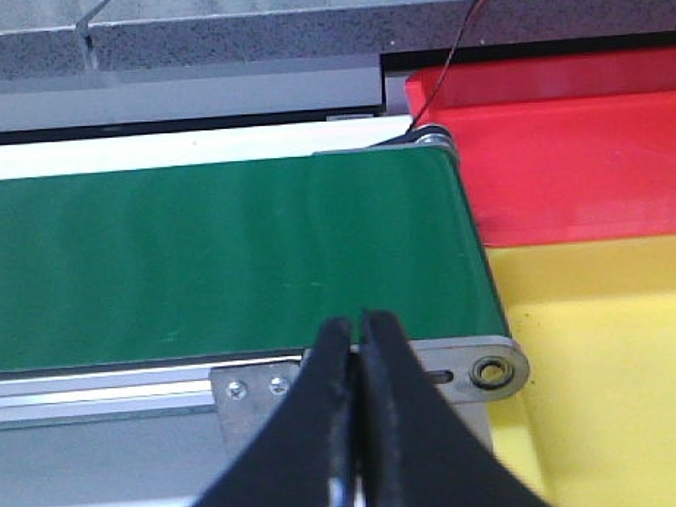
1. The yellow tray at <669, 415> sits on which side of the fingers, left or right?
A) right
B) left
A)
2. How far does the hand have to reach forward to get level with the yellow tray at <669, 415>?
A) 154 mm
B) 278 mm
A)
3. Up or down, in the image from the gripper's camera, to point the fingers at the yellow tray at <669, 415>?
A) up
B) down
B)
